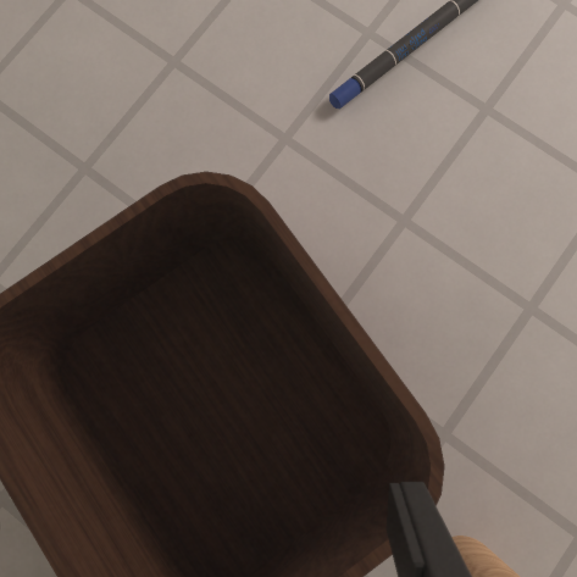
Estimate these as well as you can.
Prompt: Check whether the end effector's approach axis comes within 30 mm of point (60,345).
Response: No

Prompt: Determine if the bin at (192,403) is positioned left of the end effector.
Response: Yes

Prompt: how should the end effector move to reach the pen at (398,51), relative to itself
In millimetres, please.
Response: 63 mm to the right, then 101 mm up, then 142 mm forward

